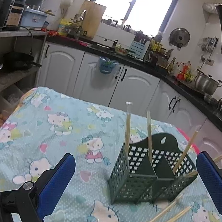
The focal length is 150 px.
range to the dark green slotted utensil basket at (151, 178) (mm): 250
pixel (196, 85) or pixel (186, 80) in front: pixel (196, 85)
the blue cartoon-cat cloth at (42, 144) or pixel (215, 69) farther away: pixel (215, 69)
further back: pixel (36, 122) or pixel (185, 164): pixel (36, 122)
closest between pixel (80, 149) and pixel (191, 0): pixel (80, 149)
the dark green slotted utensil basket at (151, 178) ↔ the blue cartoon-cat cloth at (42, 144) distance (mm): 280
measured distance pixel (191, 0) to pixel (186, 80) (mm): 1307
